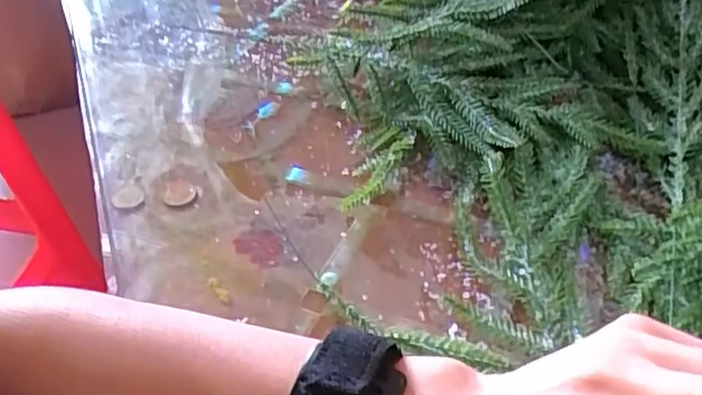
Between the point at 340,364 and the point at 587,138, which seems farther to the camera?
the point at 587,138

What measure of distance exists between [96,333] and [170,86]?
0.826ft

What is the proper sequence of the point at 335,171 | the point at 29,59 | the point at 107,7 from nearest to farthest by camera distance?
the point at 335,171, the point at 107,7, the point at 29,59

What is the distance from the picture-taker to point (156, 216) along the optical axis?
0.38m

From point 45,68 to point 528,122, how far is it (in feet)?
3.37

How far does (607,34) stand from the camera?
18.70 inches

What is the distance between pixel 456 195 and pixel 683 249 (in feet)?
0.39

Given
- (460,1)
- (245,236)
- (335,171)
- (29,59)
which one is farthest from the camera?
(29,59)

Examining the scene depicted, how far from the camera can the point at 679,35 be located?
0.42 metres

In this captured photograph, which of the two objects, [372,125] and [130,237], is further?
[372,125]

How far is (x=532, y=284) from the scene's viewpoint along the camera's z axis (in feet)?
1.07

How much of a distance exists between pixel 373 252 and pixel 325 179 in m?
0.06

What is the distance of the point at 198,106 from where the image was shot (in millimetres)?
467

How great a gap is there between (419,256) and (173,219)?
0.459 ft

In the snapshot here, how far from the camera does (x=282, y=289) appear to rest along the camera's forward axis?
13.54 inches

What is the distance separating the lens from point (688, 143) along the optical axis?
365 mm

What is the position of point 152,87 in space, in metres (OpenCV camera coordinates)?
(-0.141, -0.077, 0.478)

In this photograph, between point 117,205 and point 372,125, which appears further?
point 372,125

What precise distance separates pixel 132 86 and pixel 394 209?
219 mm

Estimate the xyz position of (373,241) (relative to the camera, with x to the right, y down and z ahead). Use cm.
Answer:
(1.2, 2.4, 36.7)

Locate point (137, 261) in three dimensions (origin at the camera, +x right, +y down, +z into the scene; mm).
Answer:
(-114, 34, 360)

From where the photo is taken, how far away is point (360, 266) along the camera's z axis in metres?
0.36

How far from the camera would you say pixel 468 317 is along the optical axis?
1.060 ft
